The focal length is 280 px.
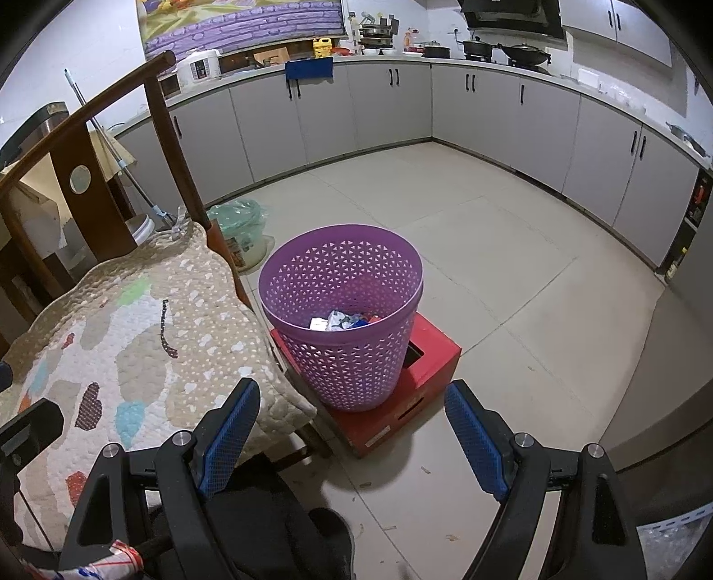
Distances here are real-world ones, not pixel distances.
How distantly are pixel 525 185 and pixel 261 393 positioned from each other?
1.868 metres

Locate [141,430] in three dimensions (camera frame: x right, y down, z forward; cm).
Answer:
(-20.9, 13.2, 18.2)

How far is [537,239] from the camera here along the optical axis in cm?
104.9

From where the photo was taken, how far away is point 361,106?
1597mm

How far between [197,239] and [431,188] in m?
1.290

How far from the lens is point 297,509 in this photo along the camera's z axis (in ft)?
0.779

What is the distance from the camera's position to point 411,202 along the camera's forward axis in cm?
130.4

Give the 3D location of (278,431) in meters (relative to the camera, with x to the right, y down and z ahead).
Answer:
(-0.064, 0.116, 0.200)

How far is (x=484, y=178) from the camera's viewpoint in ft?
4.930

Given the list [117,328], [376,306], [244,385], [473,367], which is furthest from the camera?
[473,367]

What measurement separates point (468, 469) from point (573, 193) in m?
1.622

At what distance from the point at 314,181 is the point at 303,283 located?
132.6cm

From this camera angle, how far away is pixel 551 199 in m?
1.322

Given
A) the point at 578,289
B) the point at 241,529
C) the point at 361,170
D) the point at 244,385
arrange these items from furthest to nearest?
the point at 361,170
the point at 578,289
the point at 241,529
the point at 244,385

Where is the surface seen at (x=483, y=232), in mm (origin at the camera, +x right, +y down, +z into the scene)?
(547, -252, 1094)

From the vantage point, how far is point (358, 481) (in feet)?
1.652

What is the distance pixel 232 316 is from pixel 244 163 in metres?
1.539

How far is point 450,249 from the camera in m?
1.026

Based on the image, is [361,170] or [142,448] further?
[361,170]

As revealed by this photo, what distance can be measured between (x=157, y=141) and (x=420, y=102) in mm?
1847

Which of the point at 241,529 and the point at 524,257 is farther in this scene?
the point at 524,257

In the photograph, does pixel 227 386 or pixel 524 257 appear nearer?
pixel 227 386

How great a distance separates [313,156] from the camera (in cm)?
168.1
